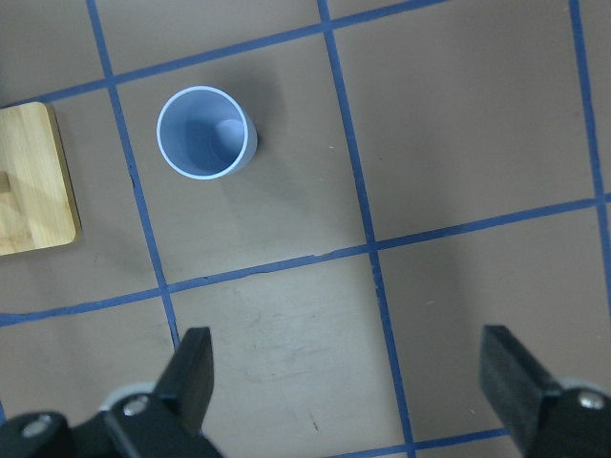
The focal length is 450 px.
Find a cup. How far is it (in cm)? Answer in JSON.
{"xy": [206, 135], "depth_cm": 46.9}
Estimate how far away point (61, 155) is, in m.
0.49
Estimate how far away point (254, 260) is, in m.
0.49
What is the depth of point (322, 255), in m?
0.49
